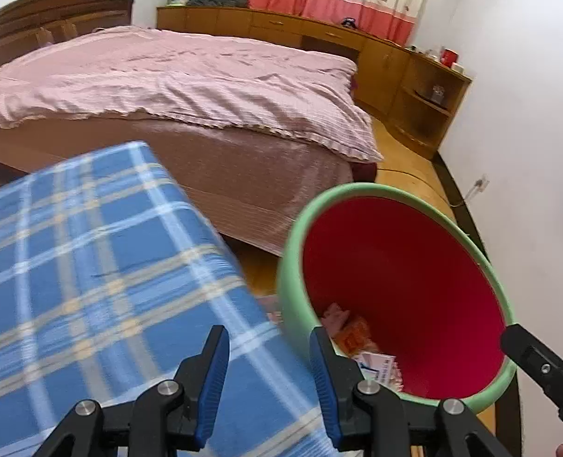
range to point (254, 203) - 0.731 metres
point (316, 38) depth from viewpoint - 2.372 metres
spatial distance point (254, 203) to point (365, 407) - 0.681 metres
point (365, 407) vs point (380, 314) closest - Point (365, 407)
line length point (299, 278) to point (470, 253) - 0.223 metres
distance camera to point (194, 82) - 0.717 metres
point (470, 253) depth estimate - 0.280 metres
